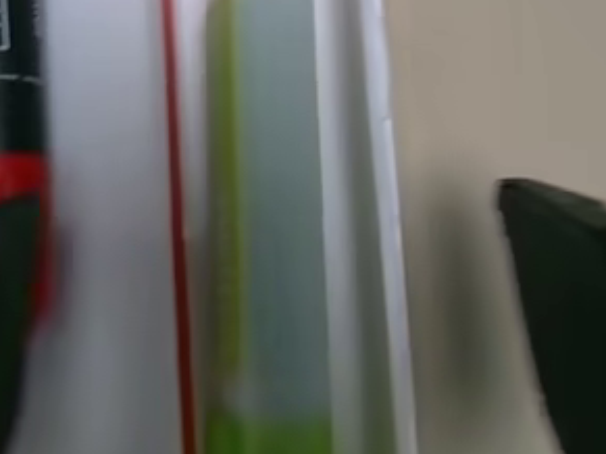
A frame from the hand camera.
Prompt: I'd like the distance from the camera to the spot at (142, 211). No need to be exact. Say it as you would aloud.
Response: Fifteen centimetres.

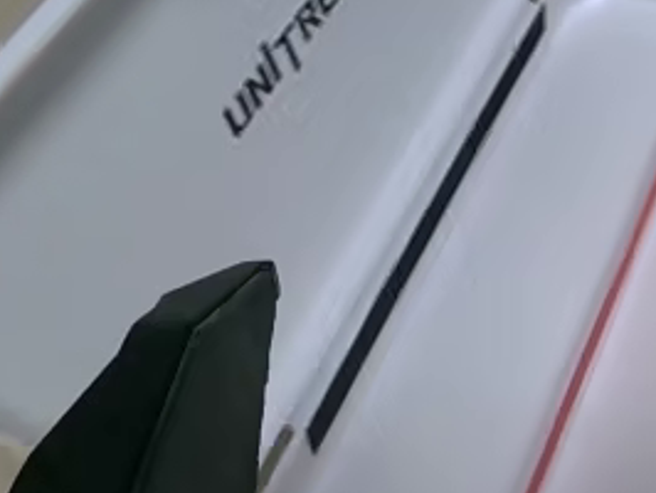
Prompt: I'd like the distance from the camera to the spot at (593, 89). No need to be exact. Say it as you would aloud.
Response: Twenty-five centimetres.

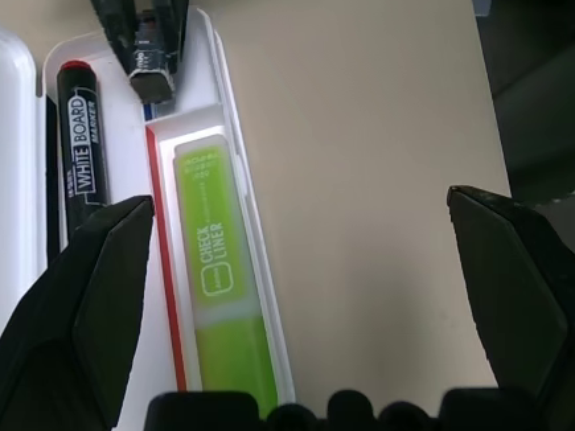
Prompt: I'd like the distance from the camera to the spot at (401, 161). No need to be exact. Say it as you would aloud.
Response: Twenty-two centimetres.

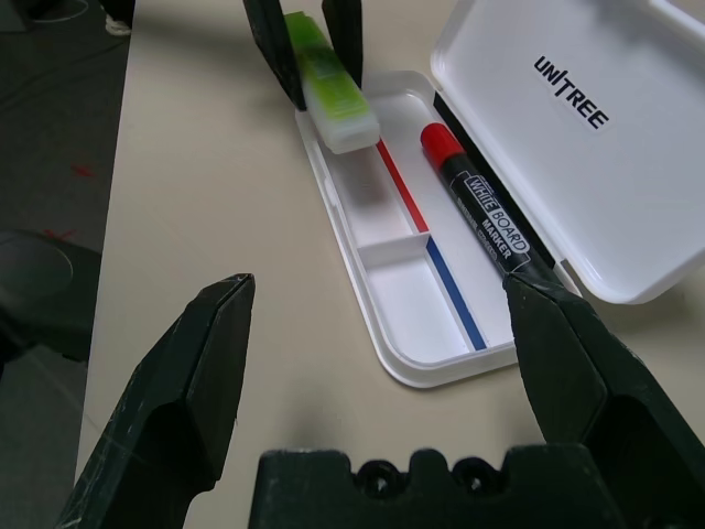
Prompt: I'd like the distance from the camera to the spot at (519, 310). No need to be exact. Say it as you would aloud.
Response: Eleven centimetres.

